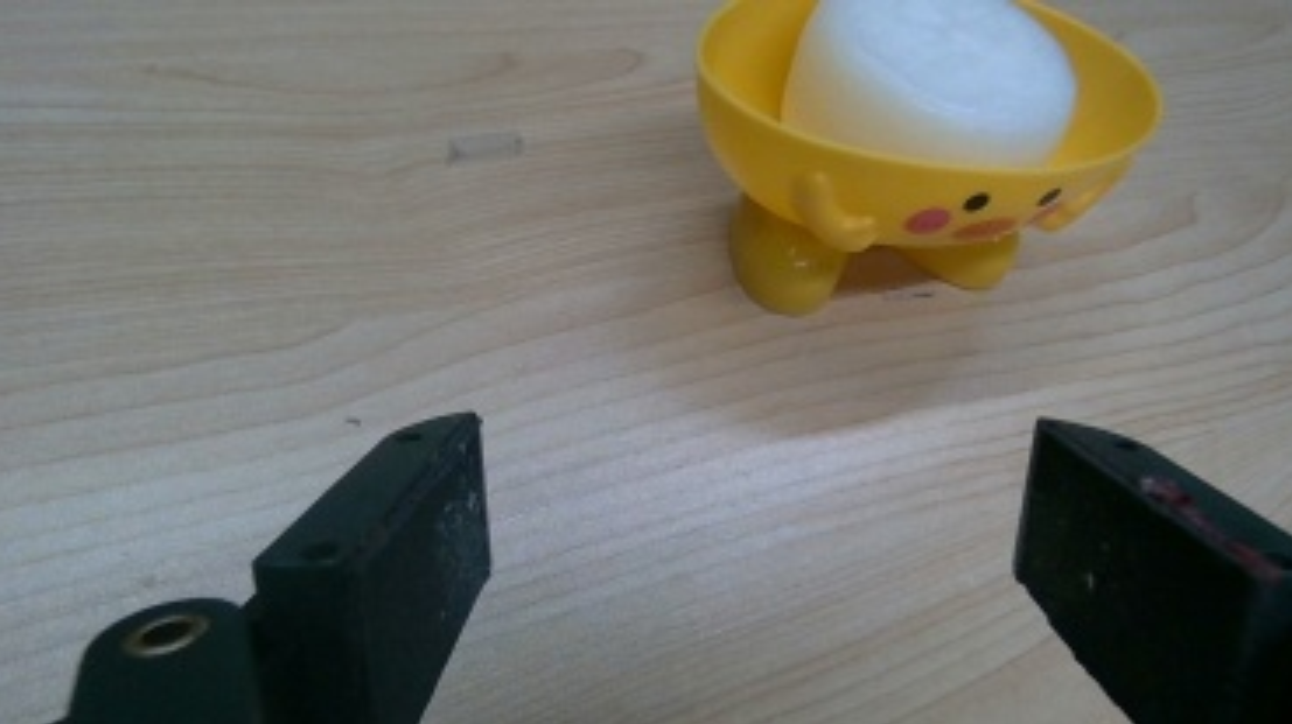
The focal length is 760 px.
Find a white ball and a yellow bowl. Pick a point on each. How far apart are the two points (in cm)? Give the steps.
White ball: at (933, 78), depth ~ 16.2 cm
Yellow bowl: at (835, 201), depth ~ 16.5 cm
Difference across the image ~ 3.3 cm
Depth difference = 16.5 - 16.2 = 0.3 cm
Straight-line distance = sqrt(difference across the image**2 + depth difference**2) = sqrt(3.3**2 + 0.3**2) = 3.3 cm
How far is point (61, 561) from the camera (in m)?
0.14
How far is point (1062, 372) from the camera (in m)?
0.21
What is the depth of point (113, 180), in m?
0.18
